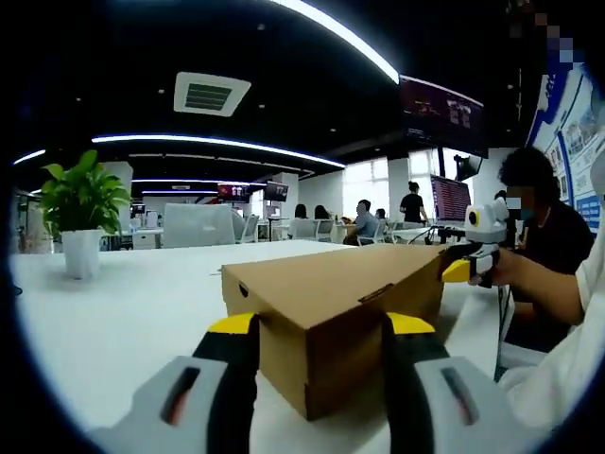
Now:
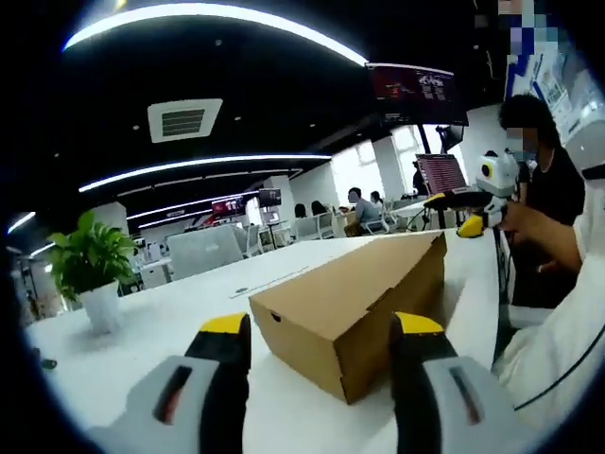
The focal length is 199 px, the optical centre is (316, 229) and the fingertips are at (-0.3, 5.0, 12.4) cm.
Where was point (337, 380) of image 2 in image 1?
[300, 387]
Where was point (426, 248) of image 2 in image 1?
[432, 257]
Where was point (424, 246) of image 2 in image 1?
[430, 255]
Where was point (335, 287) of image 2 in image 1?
[321, 273]
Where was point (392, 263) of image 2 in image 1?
[393, 264]
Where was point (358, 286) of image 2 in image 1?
[349, 277]
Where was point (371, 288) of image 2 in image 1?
[365, 283]
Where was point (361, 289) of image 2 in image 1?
[352, 281]
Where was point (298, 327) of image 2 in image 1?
[266, 306]
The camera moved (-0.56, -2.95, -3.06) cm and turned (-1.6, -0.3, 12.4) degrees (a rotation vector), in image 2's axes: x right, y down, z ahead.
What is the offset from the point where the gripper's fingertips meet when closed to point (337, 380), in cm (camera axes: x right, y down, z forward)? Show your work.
Match in image 1: (300, 387)
Lens distortion: too large to triangulate
Estimated depth ≈ 13.0 cm
Right of the camera ≈ 1.7 cm
Down from the camera ≈ 12.6 cm
Offset = (right, down, depth) − fingertips = (1.7, 12.6, 13.0) − (-0.3, 5.0, 12.4) = (2.0, 7.6, 0.6) cm
Between the fingers? no
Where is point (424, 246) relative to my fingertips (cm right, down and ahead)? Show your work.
Match in image 1: (430, 255)
Lens distortion: large, but it has little effect on this depth
Corrected for the turn = (430, 255) rotated by (1.6, 0.3, -12.4) degrees = (434, 224)
Disparity in y = 224 − 246 = -22 px
Pixels from centre = 224 − 229 = -5 px
Depth = (focal length × move down − pixels from centre × move ahead) / disparity = (199 × (-2.95) − (-5) × (-3.06)) / (-22) = (-587.05 − 15.3) / (-22) = -602.35 / (-22) = 27.4 cm
Right of the camera ≈ 16.6 cm
Down from the camera ≈ 2.6 cm
Offset = (right, down, depth) − fingertips = (16.6, 2.6, 27.4) − (-0.3, 5.0, 12.4) = (16.9, -2.4, 15.0) cm
Between the fingers? no
